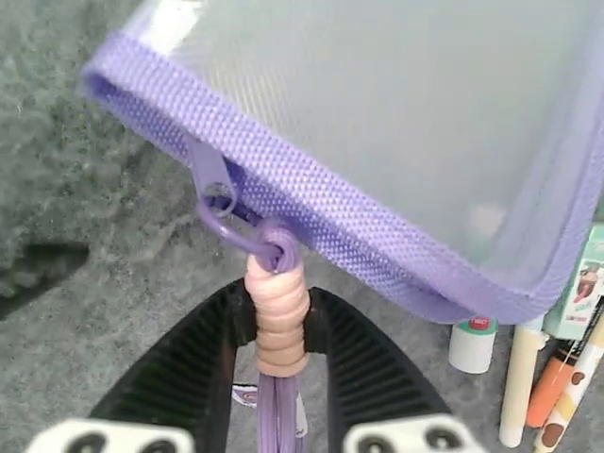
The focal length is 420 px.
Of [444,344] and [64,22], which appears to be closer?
[64,22]

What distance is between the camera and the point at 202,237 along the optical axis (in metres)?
0.196

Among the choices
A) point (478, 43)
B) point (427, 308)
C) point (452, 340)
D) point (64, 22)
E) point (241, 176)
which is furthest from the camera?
point (452, 340)

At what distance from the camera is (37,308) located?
19.4cm

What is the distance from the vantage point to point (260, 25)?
7.06 inches

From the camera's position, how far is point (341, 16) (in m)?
0.182

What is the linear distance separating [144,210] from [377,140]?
110 millimetres

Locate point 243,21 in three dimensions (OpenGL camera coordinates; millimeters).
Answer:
(-29, 86, -178)

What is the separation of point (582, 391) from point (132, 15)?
0.943 ft

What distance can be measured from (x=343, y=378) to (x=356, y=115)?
0.131 meters

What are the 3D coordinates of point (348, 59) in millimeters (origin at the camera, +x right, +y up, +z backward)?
(16, 73, -187)

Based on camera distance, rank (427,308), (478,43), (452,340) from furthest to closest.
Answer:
(452,340) → (478,43) → (427,308)

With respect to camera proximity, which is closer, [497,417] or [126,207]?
[126,207]

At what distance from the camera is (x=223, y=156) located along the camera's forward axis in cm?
9.8

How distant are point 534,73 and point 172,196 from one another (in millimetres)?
176

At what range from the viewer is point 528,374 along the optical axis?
22.4cm

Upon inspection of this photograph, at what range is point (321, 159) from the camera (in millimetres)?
194

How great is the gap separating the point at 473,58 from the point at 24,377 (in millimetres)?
256

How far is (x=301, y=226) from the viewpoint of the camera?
0.110 meters

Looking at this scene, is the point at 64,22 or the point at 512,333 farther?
the point at 512,333

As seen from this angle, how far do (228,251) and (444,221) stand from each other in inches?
4.14

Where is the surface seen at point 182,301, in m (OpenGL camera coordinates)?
(-0.061, -0.035, -0.201)

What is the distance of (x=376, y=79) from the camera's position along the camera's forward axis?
7.47 inches
